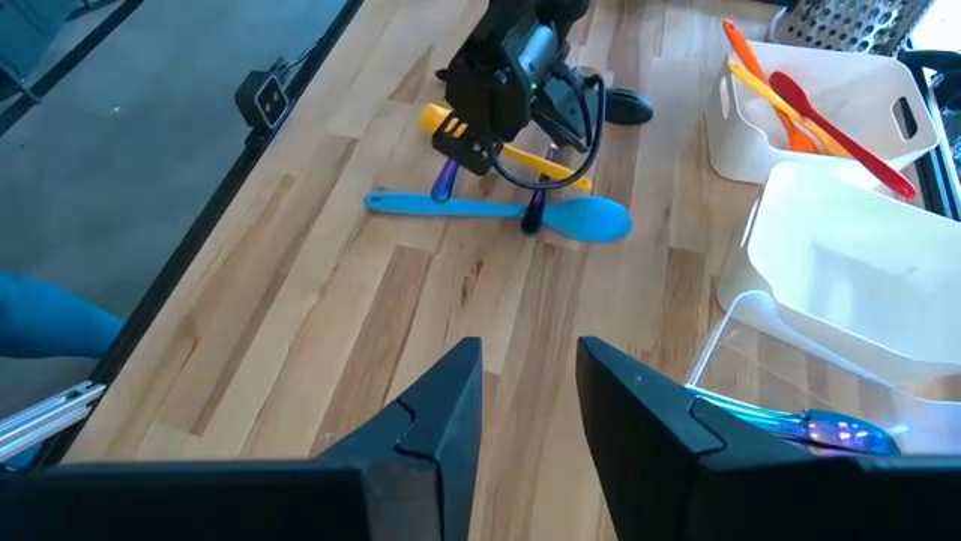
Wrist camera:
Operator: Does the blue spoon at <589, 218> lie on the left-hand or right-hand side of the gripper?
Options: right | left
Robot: right
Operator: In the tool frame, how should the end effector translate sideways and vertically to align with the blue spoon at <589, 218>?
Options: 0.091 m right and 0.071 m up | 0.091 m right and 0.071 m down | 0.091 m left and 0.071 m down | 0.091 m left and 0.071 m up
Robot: 0.091 m right and 0.071 m down
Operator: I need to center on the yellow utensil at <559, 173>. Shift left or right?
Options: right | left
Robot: right
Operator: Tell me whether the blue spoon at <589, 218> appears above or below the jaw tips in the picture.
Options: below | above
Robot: above
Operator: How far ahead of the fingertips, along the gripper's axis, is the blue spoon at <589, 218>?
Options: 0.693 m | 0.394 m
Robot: 0.394 m
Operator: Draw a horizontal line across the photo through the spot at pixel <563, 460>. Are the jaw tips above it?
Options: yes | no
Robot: yes
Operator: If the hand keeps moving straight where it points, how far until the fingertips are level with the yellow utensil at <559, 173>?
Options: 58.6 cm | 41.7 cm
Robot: 41.7 cm
